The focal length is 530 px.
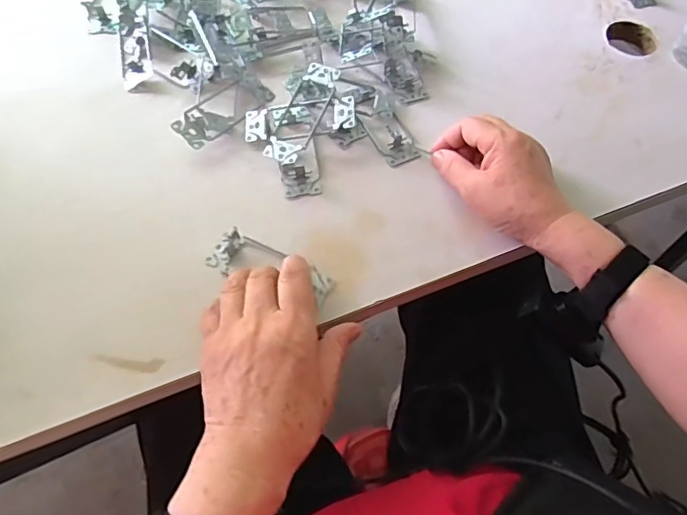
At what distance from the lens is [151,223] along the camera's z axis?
480 mm

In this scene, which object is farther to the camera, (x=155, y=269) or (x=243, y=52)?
(x=243, y=52)

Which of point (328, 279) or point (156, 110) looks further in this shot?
point (156, 110)

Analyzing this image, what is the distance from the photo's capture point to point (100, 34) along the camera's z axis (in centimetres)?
58.0

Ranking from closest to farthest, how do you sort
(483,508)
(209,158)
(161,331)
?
(483,508), (161,331), (209,158)

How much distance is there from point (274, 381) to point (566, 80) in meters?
0.43

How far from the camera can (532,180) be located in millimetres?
405

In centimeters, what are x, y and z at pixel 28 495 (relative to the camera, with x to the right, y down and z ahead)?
(-57.0, 43.2, 106.3)

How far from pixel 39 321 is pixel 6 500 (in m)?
0.82

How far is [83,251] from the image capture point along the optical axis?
46.7 cm

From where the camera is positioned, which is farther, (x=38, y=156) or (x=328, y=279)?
(x=38, y=156)

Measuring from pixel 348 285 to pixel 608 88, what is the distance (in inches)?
13.82

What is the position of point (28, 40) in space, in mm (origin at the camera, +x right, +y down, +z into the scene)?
(-329, -231, 579)

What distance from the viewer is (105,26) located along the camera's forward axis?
1.923 ft

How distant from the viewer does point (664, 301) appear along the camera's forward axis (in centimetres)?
35.3

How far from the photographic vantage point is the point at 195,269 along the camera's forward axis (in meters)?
0.45

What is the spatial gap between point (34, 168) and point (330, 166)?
269 millimetres

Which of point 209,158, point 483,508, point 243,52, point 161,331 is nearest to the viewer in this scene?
point 483,508

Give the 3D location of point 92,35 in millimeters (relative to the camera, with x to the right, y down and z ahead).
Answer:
(-265, -239, 578)

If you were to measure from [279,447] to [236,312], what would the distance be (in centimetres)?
9.4

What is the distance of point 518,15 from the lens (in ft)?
1.91

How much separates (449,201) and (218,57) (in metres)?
0.28

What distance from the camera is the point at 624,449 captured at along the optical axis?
572 mm
